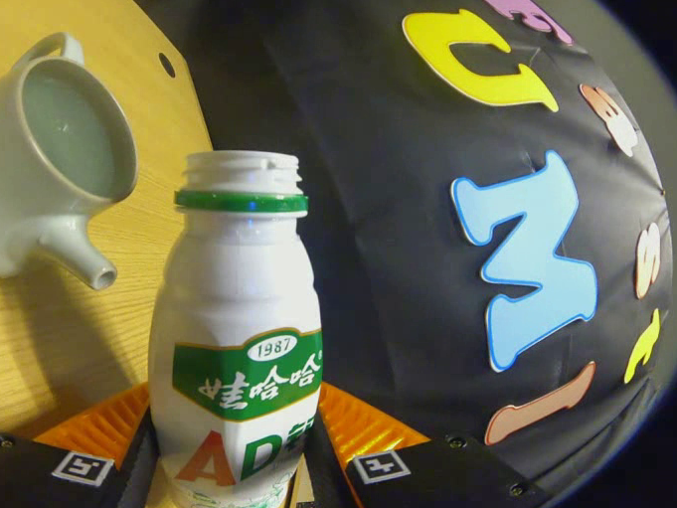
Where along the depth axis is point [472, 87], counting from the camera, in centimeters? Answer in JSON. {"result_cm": 46.0}
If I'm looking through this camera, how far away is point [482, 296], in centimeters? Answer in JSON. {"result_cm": 46.7}
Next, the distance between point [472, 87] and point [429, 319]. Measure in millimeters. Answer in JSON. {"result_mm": 445}
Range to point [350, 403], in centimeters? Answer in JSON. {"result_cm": 11.3}
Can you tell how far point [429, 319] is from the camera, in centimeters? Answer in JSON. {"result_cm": 46.9}
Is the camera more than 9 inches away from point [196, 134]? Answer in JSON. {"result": true}
